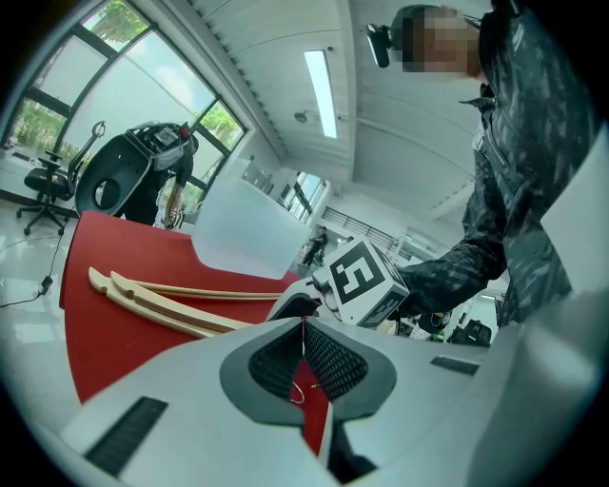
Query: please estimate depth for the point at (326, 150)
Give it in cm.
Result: 281.0
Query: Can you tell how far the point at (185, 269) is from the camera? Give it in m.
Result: 0.272
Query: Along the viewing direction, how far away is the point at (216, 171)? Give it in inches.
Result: 101.2
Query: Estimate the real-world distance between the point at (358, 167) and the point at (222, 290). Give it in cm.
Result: 341.1
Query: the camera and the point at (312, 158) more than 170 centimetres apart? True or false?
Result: True
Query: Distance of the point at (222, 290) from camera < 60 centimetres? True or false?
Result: True
